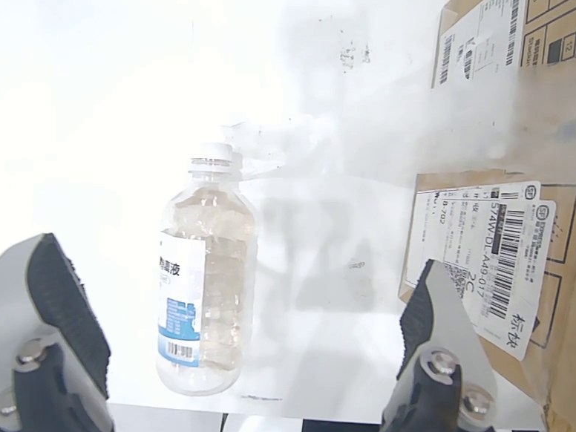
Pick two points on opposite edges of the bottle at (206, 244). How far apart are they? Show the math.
Real span: about 18.1 cm
Opposite edges: (203, 394), (209, 142)
Span in the image = sqrt((209 - 203)^2 + (394 - 142)^2) = 252 px
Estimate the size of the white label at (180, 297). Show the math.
Real span: about 8.9 cm
Opposite edges: (179, 363), (182, 238)
Span in the image = sqrt((182 - 179)^2 + (363 - 238)^2) = 125 px
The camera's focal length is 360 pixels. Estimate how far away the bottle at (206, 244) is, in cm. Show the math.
Distance from the camera = focal length * real span / span in the image = 360 * 18.1 / 252 = 25.9 cm
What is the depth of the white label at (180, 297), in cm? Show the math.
Distance from the camera = focal length * real span / span in the image = 360 * 8.9 / 125 = 25.6 cm
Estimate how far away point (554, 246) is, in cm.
14.9
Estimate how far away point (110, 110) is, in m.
0.28
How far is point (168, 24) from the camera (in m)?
0.27
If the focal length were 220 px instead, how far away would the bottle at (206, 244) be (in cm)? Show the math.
Distance from the camera = focal length * real span / span in the image = 220 * 18.1 / 252 = 15.8 cm
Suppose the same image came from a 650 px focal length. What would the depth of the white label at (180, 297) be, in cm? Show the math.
Distance from the camera = focal length * real span / span in the image = 650 * 8.9 / 125 = 46.3 cm
